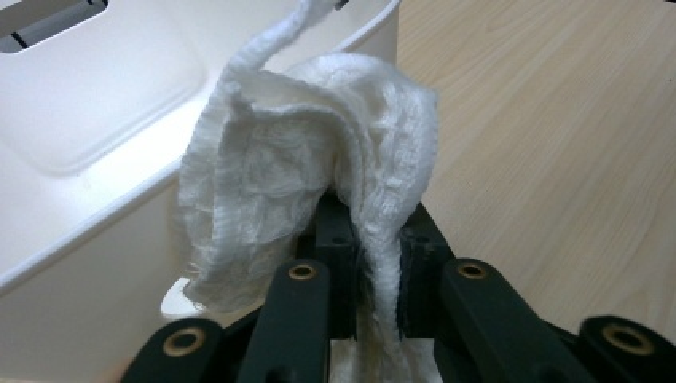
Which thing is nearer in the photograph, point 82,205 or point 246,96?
point 246,96

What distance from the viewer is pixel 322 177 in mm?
95

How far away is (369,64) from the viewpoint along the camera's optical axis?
8.9 cm

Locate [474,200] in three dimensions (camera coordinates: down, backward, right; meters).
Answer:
(0.006, -0.233, 0.092)

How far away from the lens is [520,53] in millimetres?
313

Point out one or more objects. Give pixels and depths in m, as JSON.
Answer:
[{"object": "crumpled white cloth", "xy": [303, 160], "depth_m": 0.091}]

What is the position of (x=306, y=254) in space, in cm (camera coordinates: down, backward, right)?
(1.6, -9.1, -0.8)

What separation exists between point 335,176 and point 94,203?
0.240m

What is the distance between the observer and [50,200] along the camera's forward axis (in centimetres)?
26.0

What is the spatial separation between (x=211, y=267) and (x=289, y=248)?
2.1cm

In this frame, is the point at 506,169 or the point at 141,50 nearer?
the point at 506,169

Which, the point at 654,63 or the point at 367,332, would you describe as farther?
the point at 654,63

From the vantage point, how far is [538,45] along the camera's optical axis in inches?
12.48

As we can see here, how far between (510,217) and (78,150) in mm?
328

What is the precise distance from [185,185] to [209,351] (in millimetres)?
51

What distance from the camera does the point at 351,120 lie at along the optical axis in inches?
3.46

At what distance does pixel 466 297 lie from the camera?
6.2 cm

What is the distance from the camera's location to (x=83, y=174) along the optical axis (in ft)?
0.887
